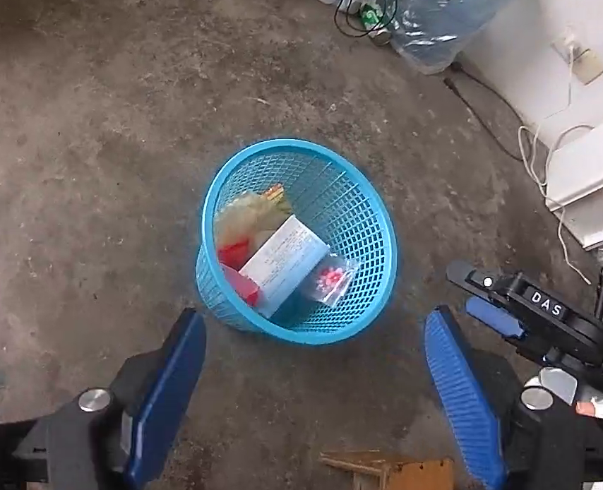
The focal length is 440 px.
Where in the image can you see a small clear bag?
[330, 282]

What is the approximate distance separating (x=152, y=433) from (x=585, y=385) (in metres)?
0.277

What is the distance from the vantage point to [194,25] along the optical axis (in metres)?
0.789

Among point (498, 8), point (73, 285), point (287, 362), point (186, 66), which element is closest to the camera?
point (73, 285)

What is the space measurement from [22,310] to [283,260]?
0.386m

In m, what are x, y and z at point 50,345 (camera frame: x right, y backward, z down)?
(-0.352, -0.527, 0.148)

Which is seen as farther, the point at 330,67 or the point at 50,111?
the point at 330,67

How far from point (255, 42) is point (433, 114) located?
1.600 feet

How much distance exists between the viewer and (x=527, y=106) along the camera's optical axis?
1220 millimetres

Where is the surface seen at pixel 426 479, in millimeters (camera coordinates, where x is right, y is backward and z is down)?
(163, -509, 321)

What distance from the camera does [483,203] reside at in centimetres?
102.0

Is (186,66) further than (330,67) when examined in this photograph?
No

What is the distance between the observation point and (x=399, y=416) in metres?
0.735

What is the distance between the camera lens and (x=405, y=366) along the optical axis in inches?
30.50

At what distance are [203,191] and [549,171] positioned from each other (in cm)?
110.0

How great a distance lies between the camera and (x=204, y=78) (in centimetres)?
76.3

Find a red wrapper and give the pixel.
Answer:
(241, 286)

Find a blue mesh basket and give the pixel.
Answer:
[365, 296]

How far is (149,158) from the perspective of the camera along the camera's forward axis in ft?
2.206

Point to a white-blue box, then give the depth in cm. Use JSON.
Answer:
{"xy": [284, 258], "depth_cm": 58.8}

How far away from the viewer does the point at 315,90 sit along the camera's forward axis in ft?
2.886
